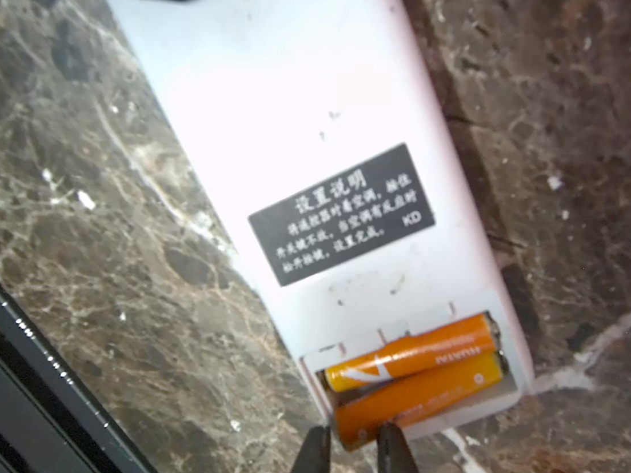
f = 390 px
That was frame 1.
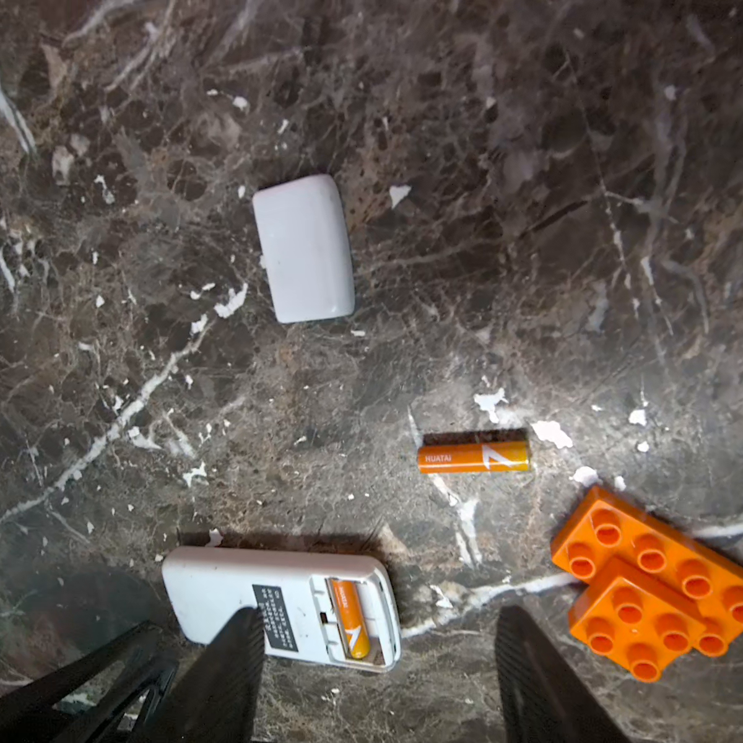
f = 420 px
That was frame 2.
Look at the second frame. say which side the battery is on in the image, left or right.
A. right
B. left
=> A.
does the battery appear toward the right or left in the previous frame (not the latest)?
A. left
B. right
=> B.
